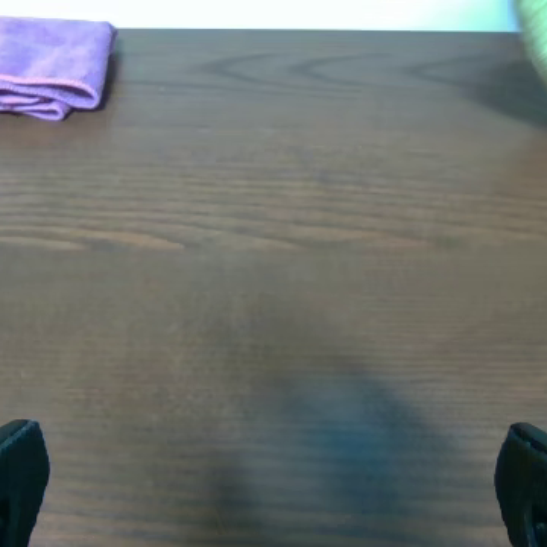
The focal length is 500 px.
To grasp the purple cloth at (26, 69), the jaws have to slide left.
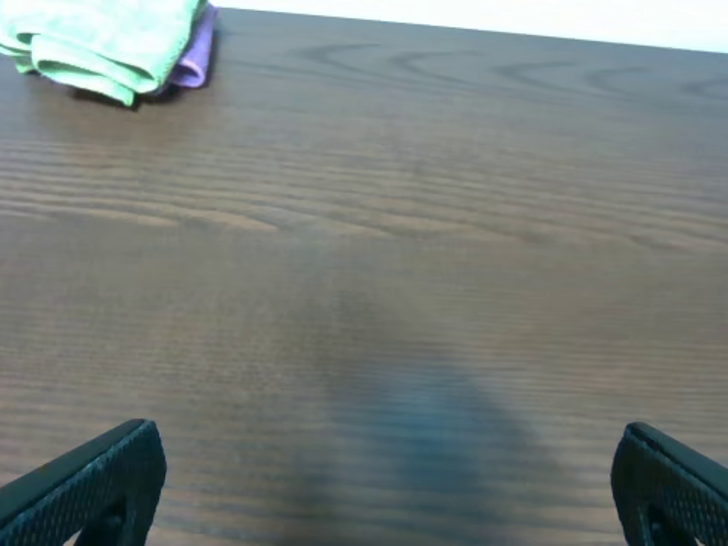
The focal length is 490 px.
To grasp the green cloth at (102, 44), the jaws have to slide left.
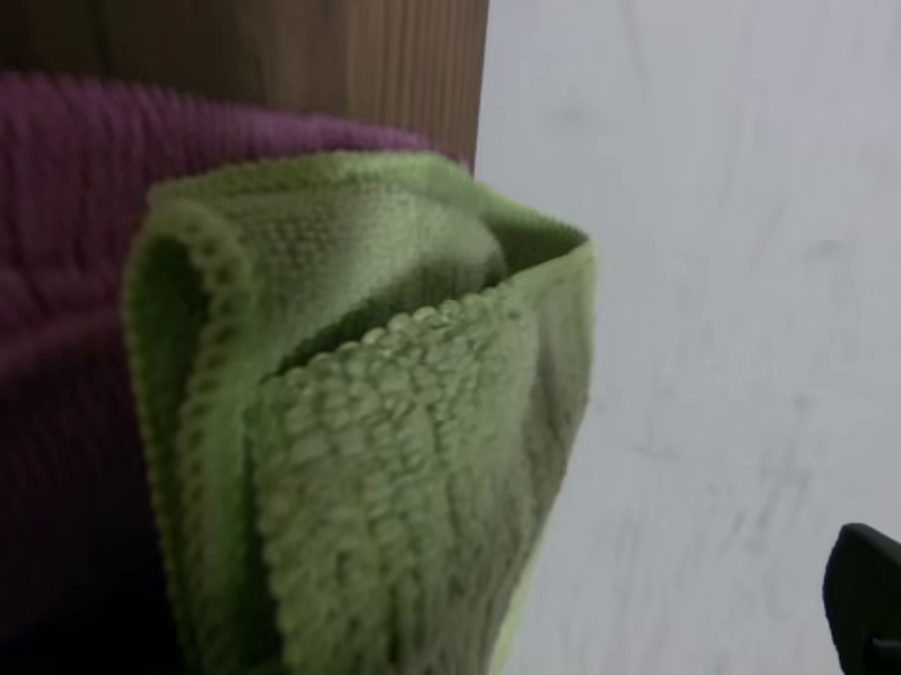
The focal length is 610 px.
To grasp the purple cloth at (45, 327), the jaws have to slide left.
